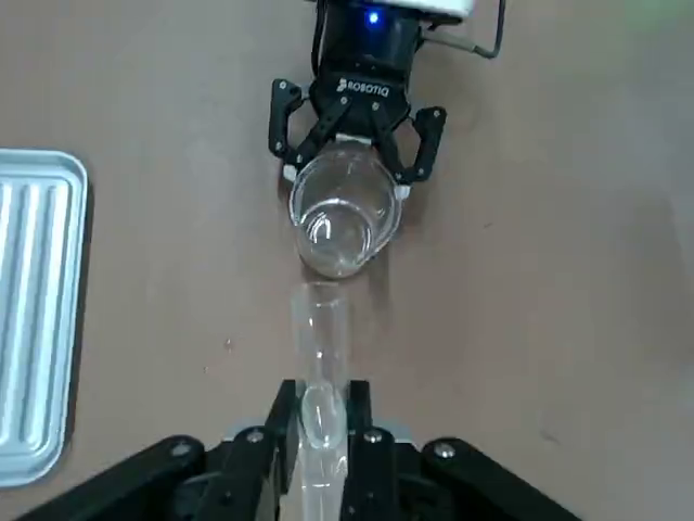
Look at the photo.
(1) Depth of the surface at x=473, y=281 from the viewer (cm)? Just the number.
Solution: 40.4
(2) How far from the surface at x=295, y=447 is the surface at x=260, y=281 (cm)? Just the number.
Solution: 24.7
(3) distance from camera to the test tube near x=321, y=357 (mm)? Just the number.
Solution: 144
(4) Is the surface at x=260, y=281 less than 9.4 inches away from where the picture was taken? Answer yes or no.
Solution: No
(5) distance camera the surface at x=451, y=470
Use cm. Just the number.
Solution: 9.4
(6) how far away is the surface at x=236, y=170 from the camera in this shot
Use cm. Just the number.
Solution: 38.7
